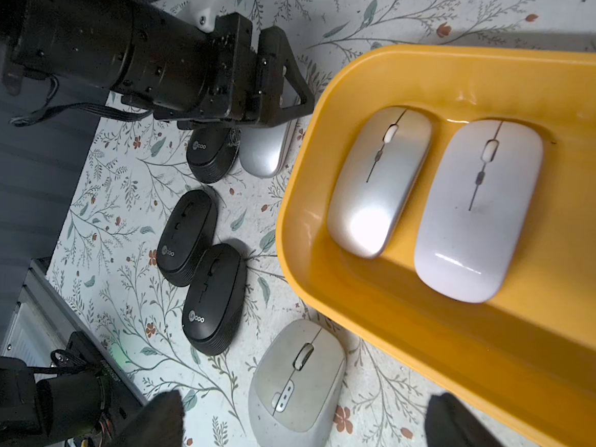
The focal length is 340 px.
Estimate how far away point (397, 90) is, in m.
0.25
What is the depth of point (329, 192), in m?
0.27
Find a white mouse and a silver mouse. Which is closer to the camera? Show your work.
White mouse: at (476, 205), depth ~ 21.3 cm
Silver mouse: at (378, 179), depth ~ 25.0 cm
Depths: 21.3 < 25.0
Closer to the camera: white mouse
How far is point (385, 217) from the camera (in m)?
0.24
